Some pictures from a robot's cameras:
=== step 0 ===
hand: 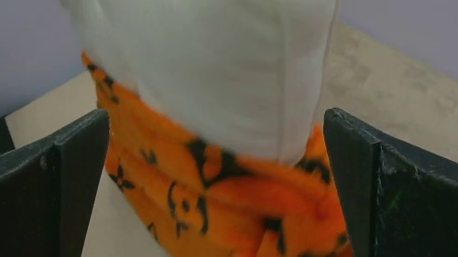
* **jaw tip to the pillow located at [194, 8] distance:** 50 mm
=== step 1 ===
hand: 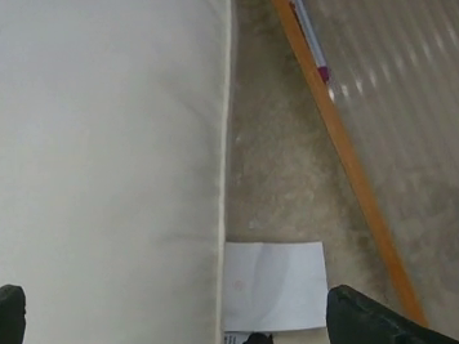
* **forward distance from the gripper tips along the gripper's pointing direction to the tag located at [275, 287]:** 82 mm
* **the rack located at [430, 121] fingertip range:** 255 mm
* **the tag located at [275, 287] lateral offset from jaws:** right by 56 mm
